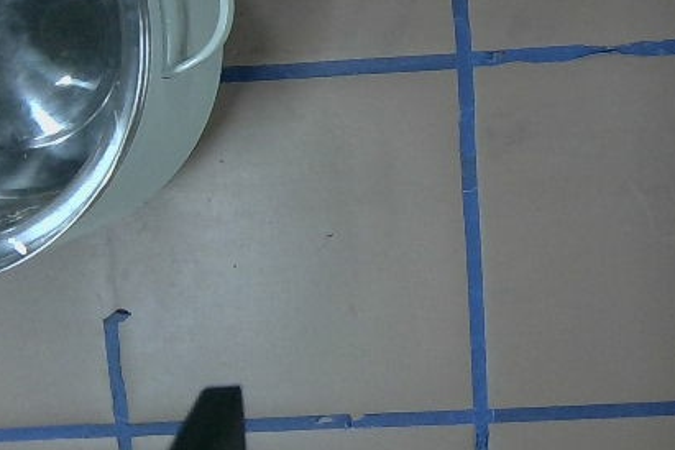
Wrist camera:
Is the pot at (168,140) positioned to the left or right of the gripper in this frame? Tell me briefly. -> Left!
how far till the fingertips are even with the pot at (168,140)
No need to be exact. Tell me briefly. -> Roughly 10 in.
In the camera's picture, would you move the gripper up or down to point at the pot at (168,140)? Tell me briefly. -> Looks like up.
